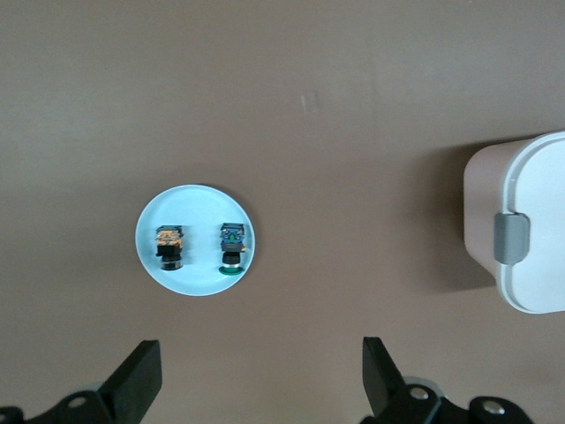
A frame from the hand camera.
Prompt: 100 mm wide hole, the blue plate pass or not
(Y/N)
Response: N

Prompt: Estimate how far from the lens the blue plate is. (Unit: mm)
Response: It's roughly 539 mm from the lens.

